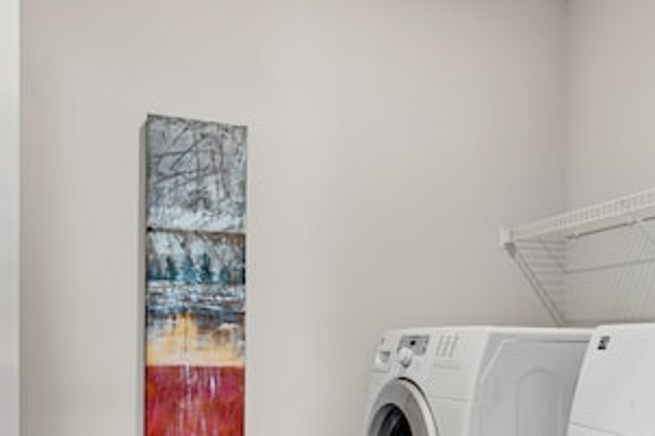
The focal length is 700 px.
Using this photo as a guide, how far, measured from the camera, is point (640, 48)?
7.38ft

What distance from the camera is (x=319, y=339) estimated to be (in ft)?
7.63

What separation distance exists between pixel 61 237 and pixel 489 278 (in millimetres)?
1385

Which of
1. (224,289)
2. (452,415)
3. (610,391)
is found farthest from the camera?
(224,289)

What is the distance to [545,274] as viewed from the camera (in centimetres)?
261

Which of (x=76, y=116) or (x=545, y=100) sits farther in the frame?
(x=545, y=100)

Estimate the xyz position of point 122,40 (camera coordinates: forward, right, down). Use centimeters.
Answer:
(231, -58, -52)

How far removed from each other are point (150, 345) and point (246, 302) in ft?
0.98

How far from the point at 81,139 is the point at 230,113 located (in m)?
0.43

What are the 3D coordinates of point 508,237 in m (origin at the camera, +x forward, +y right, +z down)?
(2.55, 0.68, 0.07)

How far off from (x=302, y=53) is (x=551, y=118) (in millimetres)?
989

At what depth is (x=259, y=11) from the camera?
2430mm

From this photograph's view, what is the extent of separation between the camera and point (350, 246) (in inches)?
94.4

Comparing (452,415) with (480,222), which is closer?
(452,415)

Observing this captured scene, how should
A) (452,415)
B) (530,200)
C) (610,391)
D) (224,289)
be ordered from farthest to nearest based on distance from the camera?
(530,200), (224,289), (452,415), (610,391)

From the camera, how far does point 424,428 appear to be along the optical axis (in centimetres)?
166

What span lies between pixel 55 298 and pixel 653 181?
1834mm

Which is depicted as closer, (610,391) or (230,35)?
(610,391)

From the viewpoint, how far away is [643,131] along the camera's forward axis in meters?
2.20

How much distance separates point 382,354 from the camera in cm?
207

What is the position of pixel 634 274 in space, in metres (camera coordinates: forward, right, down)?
(2.18, 1.02, 0.18)

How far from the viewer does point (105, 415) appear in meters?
2.15

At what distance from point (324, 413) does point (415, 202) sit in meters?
0.79
